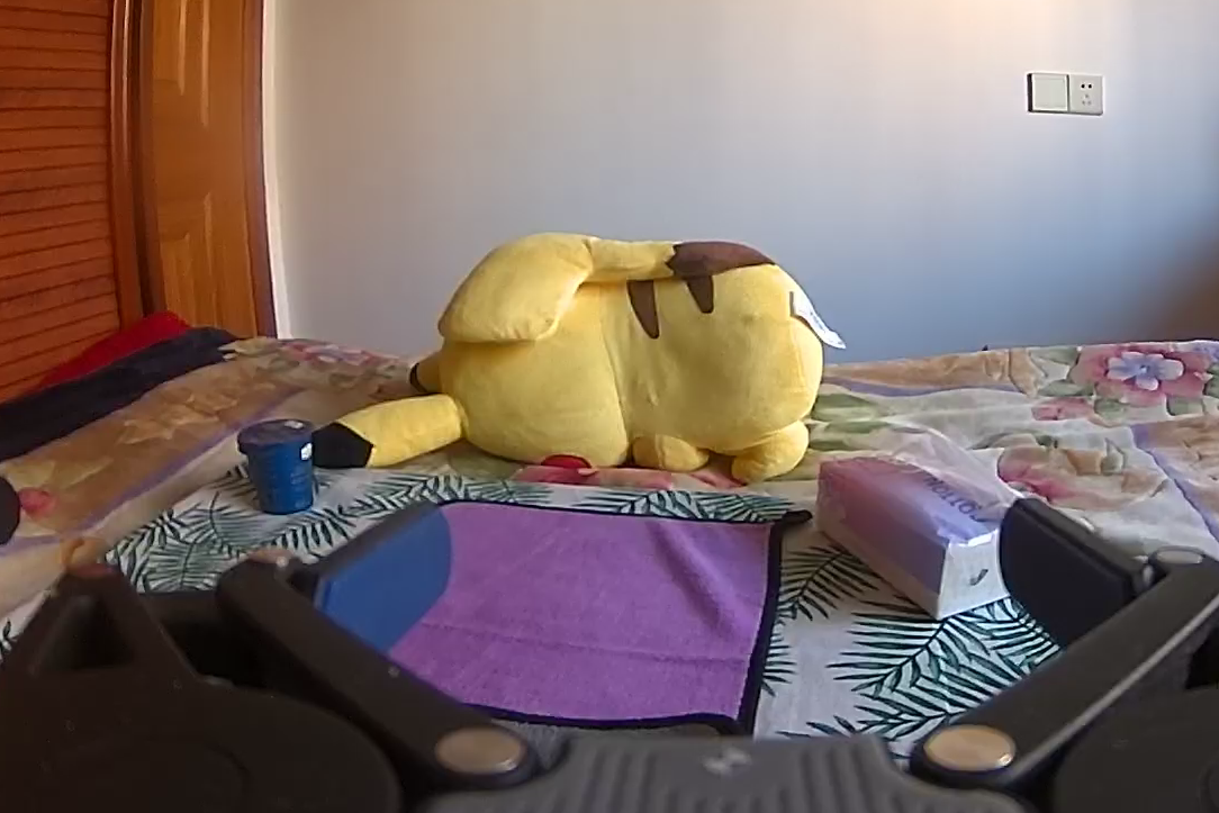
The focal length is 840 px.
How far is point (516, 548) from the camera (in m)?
0.555
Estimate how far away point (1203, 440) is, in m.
0.770
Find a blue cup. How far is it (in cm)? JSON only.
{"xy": [278, 449], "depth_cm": 57.8}
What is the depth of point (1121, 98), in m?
1.588
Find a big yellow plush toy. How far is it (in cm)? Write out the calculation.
Pixel: (603, 352)
Edges: (575, 455), (582, 236)
Apparent span = sqrt((582 - 575)^2 + (455 - 236)^2) = 219 px
Real span ≈ 20.9 cm
Depth = focal length * real span / apparent span = 840 * 20.9 / 219 = 80.2 cm
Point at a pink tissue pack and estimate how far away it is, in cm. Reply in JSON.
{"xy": [928, 530], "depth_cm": 47.6}
